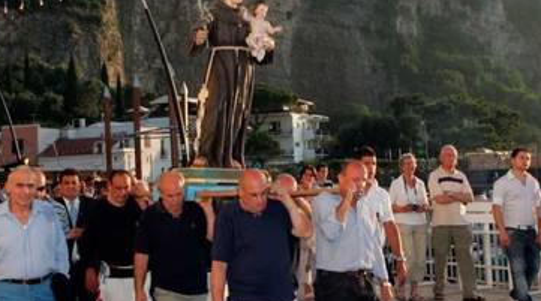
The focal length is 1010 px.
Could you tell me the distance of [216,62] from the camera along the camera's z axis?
1017cm

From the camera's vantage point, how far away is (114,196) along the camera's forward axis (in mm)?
8744

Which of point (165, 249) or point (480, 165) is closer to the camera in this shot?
point (165, 249)

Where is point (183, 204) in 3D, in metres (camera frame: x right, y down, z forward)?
(-0.64, 0.40, 7.47)

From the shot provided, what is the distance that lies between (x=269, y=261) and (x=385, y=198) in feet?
10.2

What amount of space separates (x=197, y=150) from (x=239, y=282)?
4439 millimetres

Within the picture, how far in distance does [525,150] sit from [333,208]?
4.27m

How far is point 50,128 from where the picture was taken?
258 ft

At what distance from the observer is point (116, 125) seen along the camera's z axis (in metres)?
76.2

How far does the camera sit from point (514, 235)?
1053 centimetres

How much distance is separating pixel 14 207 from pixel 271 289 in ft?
5.93

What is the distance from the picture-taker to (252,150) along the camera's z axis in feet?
263

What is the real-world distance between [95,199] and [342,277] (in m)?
3.06

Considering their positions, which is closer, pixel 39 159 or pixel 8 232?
pixel 8 232

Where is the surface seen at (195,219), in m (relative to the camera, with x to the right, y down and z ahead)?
(-0.55, 0.50, 7.41)

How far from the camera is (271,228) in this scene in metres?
6.09

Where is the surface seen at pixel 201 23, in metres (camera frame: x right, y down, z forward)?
(-0.69, -1.28, 10.12)

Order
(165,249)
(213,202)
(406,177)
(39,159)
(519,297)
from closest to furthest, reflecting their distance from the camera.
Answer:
1. (165,249)
2. (213,202)
3. (519,297)
4. (406,177)
5. (39,159)

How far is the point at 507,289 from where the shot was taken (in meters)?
12.9

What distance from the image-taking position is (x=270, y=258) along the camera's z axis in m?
6.03

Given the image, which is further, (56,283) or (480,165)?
(480,165)

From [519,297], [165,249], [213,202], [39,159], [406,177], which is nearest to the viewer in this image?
[165,249]

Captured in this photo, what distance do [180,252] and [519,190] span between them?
456 centimetres
